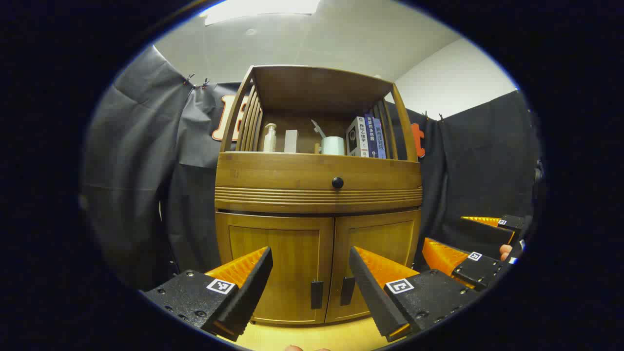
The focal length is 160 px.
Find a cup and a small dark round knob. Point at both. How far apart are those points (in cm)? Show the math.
Cup: at (332, 143), depth ≈ 52.2 cm
Small dark round knob: at (337, 183), depth ≈ 33.2 cm
Difference across the image ≈ 14.9 cm
Depth difference = 52.2 - 33.2 = 19.0 cm
Straight-line distance = sqrt(difference across the image^2 + depth difference^2) = sqrt(14.9^2 + 19.0^2) = 24.1 cm
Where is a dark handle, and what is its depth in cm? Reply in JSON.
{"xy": [317, 284], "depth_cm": 30.5}
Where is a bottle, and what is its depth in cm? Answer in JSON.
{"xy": [269, 138], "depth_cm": 59.9}
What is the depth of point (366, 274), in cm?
8.9
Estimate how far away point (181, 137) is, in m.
0.601
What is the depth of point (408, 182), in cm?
36.4
